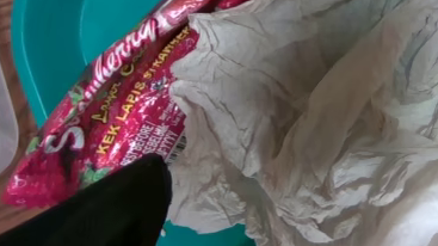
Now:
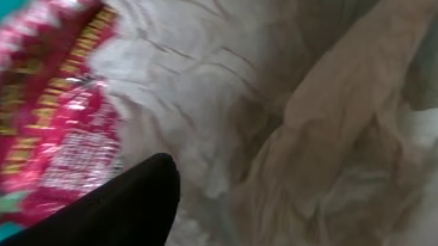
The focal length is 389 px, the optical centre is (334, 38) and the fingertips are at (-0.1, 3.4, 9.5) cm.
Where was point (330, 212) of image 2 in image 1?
[338, 181]
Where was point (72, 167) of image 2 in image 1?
[142, 152]
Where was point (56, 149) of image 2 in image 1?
[131, 137]
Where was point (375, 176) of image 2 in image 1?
[372, 153]
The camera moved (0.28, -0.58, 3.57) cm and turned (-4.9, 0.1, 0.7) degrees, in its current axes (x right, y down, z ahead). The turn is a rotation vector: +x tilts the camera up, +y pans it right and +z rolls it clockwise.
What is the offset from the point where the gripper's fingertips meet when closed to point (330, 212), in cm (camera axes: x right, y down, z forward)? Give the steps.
Same point in image 1: (338, 181)
Lens distortion: small
With the camera's turn undone = (338, 181) rotated by (4.9, -0.1, -0.7) degrees = (339, 144)
Disparity in y = 144 - 212 = -68 px
Pixels from centre = 144 - 38 = 106 px
Depth = (focal length * move down - pixels from centre * move ahead) / disparity = (389 * (-0.58) - 106 * 3.57) / (-68) = (-225.62 - 378.42) / (-68) = -604.04 / (-68) = 8.9 cm
Right of the camera = (x - centre x) * depth / focal length = (330 - 334) * 8.9 / 389 = -0.1 cm
Down from the camera = (y - centre y) * depth / focal length = (212 - 38) * 8.9 / 389 = 4.0 cm
From the fingertips = (right, down, depth) - fingertips = (-0.1, 4.0, 8.9) - (-0.1, 3.4, 9.5) = (0.0, 0.6, -0.6) cm
Between the fingers? yes
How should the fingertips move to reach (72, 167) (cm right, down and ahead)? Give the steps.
Same point in image 1: (142, 152)
Lens distortion: small
With the camera's turn undone = (142, 152) rotated by (4.9, -0.1, -0.7) degrees = (146, 119)
Disparity in x = 146 - 72 = 74 px
Pixels from centre = 146 - 334 = -188 px
Depth = (focal length * move right - pixels from centre * move ahead) / disparity = (389 * 0.28 - (-188) * 3.57) / 74 = (108.92 - (-671.16)) / 74 = 780.08 / 74 = 10.5 cm
Right of the camera = (x - centre x) * depth / focal length = (72 - 334) * 10.5 / 389 = -7.1 cm
Down from the camera = (y - centre y) * depth / focal length = (167 - 38) * 10.5 / 389 = 3.5 cm
From the fingertips = (right, down, depth) - fingertips = (-7.1, 3.5, 10.5) - (-0.1, 3.4, 9.5) = (-7.0, 0.1, 1.0) cm
Between the fingers? no
